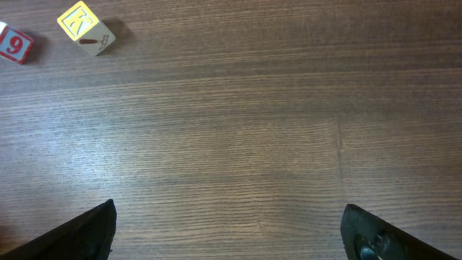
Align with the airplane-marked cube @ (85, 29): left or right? Hmm, left.
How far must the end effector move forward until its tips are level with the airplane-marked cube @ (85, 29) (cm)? About 15.5 cm.
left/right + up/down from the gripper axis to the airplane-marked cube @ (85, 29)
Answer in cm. It's 13.0 cm left and 6.6 cm up in the gripper's frame.
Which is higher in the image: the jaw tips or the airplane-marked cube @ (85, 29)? The airplane-marked cube @ (85, 29) is higher in the image.
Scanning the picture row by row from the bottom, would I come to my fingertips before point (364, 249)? No.
